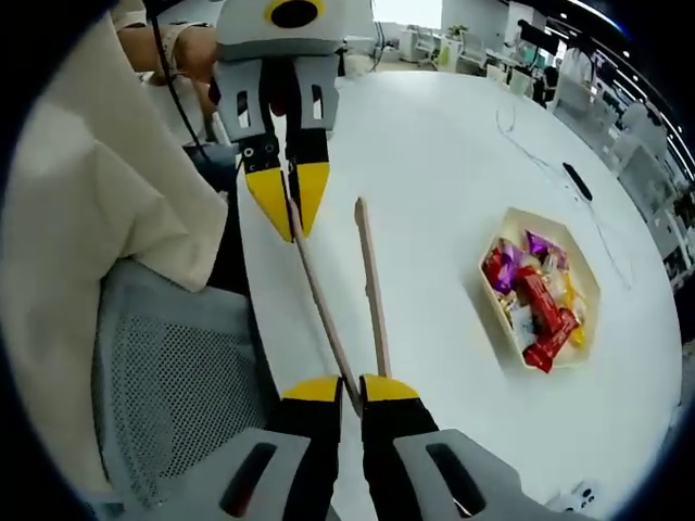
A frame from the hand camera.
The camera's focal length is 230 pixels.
point column 307, row 100 z distance from camera = 0.112 m.
3D dist point column 307, row 100 to point column 225, row 92 = 0.053 m.
distance from camera to point column 225, row 92 = 0.091 m.
lens-to-point column 254, row 292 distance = 0.238 m.
measured distance point column 188, row 270 to point column 293, row 376 = 0.144 m.
depth to point column 293, row 376 = 0.197 m.
point column 254, row 292 to point column 426, row 181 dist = 0.268 m.
camera-to-point column 188, row 270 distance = 0.181 m.
